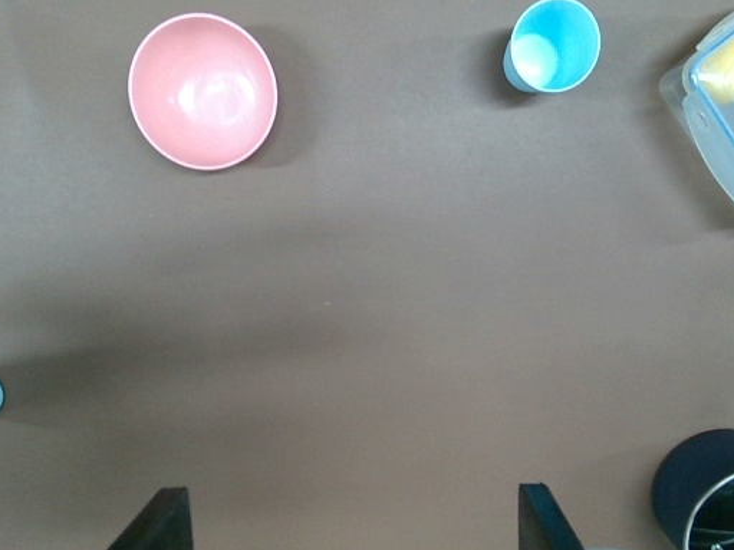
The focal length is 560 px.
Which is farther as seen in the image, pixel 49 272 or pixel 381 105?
pixel 49 272

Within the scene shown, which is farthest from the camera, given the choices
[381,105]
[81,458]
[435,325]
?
[81,458]

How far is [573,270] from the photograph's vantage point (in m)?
0.582

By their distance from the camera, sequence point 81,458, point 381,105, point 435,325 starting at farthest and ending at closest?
point 81,458
point 435,325
point 381,105

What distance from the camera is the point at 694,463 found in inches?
22.80

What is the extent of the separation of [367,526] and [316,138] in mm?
445

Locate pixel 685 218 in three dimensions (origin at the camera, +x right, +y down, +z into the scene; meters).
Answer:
(0.336, -0.059, 0.568)

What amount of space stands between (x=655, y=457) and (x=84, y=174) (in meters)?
0.699

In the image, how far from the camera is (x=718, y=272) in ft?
1.892

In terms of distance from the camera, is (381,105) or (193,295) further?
(193,295)

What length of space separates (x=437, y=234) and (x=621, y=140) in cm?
21.0

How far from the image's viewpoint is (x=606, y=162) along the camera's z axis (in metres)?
0.560

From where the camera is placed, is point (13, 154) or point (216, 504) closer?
point (13, 154)

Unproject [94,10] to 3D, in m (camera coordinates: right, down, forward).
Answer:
(-0.263, -0.255, 0.552)

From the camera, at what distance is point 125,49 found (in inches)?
21.95

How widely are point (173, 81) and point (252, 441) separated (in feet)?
1.275

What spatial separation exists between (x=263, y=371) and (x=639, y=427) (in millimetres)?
431

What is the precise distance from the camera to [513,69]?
499 mm

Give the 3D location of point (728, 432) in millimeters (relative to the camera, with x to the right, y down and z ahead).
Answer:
(412, 180, 602)

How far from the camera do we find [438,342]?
602 millimetres

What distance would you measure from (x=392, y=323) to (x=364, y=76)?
25.5 centimetres

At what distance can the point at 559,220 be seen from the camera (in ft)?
1.879

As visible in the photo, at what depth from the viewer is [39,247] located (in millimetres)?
598
